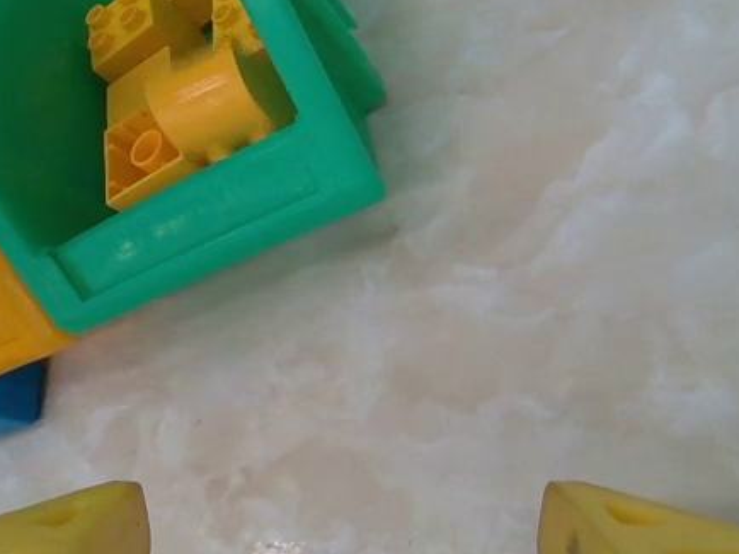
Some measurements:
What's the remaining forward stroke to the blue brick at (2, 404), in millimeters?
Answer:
133 mm
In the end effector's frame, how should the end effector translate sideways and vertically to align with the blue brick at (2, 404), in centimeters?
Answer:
left by 13 cm, then down by 8 cm
